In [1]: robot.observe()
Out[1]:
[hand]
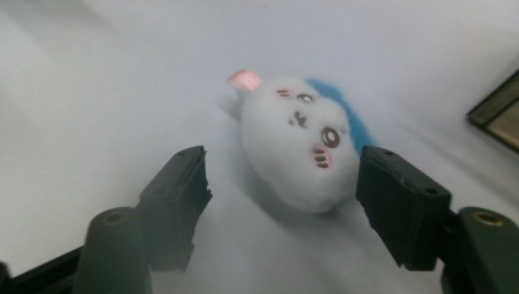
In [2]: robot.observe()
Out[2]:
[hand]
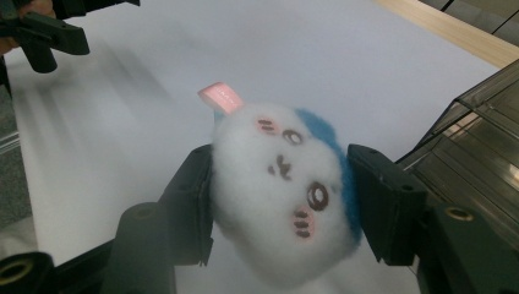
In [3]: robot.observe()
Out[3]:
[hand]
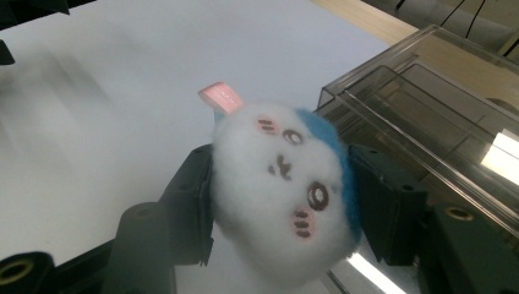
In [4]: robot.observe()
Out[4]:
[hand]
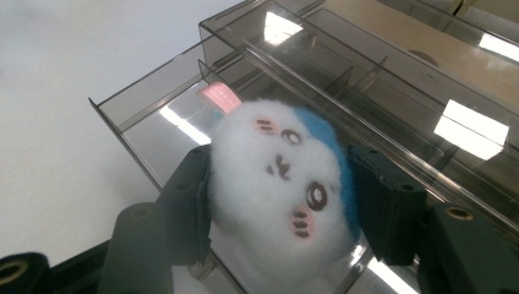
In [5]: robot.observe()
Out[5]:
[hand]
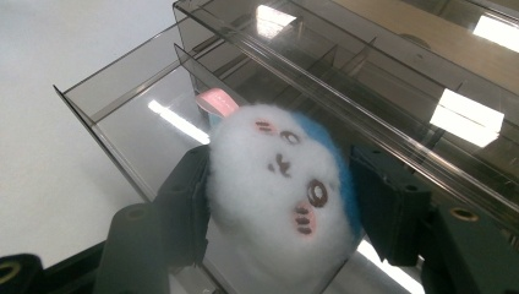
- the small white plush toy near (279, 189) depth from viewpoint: 8.8 cm
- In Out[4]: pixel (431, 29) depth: 37.0 cm
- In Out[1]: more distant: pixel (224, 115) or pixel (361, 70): pixel (361, 70)
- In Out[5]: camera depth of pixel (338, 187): 9.3 cm
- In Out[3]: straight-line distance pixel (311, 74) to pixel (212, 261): 24.3 cm
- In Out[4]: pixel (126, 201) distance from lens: 20.9 cm
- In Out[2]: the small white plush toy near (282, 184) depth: 8.2 cm
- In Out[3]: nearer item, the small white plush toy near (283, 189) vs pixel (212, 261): the small white plush toy near (283, 189)
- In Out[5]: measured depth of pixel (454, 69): 19.3 cm
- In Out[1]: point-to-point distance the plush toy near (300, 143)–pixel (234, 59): 9.0 cm
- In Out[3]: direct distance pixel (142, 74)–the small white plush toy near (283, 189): 32.5 cm
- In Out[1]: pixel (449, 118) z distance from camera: 15.4 cm
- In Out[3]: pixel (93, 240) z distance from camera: 22.9 cm
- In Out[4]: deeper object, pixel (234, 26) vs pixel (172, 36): pixel (172, 36)
